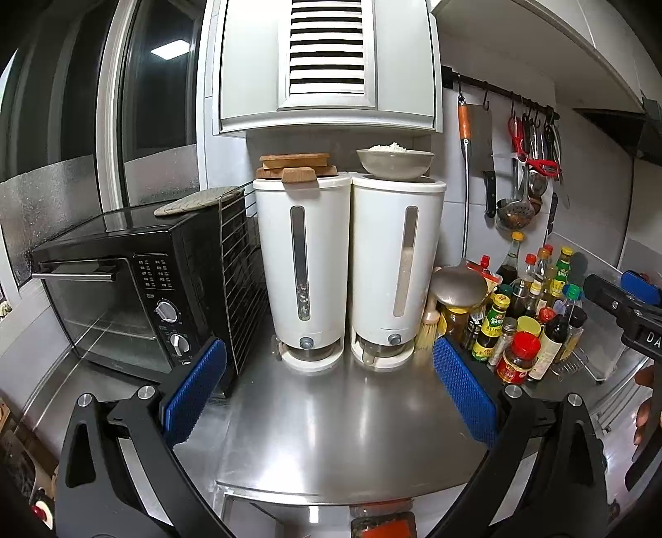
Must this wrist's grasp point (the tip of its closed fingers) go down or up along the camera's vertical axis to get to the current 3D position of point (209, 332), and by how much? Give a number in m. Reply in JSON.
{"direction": "down", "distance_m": 0.078}

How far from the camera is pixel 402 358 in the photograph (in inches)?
20.89

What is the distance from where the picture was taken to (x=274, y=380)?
49.3 centimetres

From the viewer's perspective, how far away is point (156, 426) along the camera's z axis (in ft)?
0.17

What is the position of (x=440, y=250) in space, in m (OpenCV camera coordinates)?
(0.271, -0.041, 0.596)

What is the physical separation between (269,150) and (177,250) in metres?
0.42

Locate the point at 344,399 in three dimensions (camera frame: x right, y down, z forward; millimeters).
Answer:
(25, 261, 451)

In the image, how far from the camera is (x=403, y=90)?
1.230 feet

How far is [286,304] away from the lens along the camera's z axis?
1.461ft

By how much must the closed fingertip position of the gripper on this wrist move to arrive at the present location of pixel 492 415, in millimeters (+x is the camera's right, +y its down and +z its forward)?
(54, 15, -69)

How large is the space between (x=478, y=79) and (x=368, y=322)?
620 mm

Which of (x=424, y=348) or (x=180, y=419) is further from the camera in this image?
(x=424, y=348)

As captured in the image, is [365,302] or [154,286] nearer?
[154,286]

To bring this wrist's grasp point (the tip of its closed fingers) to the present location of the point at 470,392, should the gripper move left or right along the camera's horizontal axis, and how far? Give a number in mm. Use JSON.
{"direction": "right", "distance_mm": 53}

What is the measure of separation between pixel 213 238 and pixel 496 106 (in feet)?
2.21

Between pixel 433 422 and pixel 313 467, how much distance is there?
23.1 cm

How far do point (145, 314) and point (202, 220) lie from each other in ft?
0.62

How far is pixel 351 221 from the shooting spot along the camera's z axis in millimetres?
453

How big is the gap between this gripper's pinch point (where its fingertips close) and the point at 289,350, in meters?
0.45

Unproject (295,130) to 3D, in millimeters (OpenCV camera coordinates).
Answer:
(-91, -344, 575)

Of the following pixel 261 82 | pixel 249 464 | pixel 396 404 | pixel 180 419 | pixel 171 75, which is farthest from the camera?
pixel 171 75

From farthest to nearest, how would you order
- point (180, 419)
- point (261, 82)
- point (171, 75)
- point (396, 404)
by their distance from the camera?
point (171, 75), point (396, 404), point (261, 82), point (180, 419)

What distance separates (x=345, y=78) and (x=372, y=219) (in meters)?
0.27

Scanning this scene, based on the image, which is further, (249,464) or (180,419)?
(249,464)

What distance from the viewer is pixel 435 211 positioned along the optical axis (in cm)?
38.2

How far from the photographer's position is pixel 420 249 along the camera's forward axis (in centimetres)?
40.2

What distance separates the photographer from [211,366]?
9.6 centimetres
